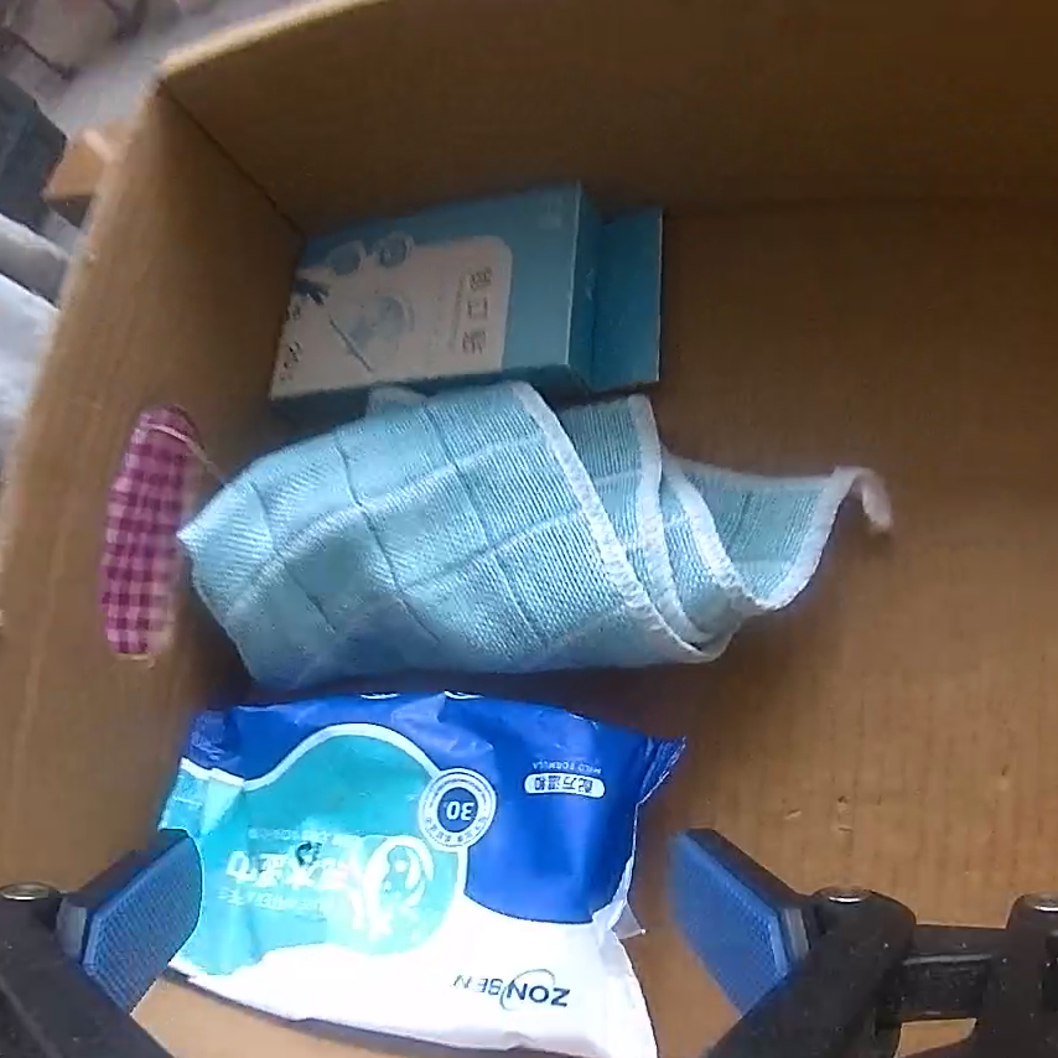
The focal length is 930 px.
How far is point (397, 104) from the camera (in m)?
0.25
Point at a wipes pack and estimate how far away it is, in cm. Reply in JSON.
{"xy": [420, 866], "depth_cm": 22.7}
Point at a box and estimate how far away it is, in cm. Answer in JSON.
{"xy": [538, 291], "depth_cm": 27.1}
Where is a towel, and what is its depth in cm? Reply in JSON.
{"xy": [468, 532], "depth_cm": 24.7}
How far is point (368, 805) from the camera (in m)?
0.24
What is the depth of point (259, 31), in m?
0.23
